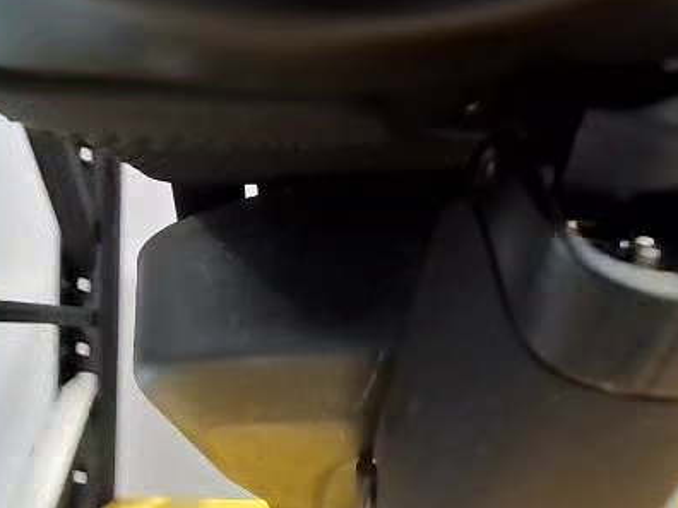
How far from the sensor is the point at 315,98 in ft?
0.19

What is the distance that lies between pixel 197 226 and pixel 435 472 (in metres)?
0.06

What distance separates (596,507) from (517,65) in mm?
55

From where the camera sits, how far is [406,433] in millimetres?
75

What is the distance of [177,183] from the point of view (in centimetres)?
8.8

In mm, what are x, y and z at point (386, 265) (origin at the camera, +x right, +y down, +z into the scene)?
(7, 2, 80)

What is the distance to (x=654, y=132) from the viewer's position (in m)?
0.06

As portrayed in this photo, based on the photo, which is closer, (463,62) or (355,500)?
(463,62)

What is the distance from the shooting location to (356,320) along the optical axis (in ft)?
0.26

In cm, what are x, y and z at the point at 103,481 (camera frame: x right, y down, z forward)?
(-22.7, 22.0, 48.4)

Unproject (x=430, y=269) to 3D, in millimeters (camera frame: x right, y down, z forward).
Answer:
(12, 2, 68)

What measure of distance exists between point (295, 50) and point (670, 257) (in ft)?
0.15

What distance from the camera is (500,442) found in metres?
0.06

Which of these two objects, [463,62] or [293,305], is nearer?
[463,62]

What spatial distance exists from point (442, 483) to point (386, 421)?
0.01m

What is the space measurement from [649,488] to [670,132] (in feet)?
0.14

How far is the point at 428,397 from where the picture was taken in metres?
0.07

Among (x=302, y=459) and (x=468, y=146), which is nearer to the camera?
(x=468, y=146)

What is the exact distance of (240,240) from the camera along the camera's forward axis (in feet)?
0.29

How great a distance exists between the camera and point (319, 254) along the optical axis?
83 millimetres
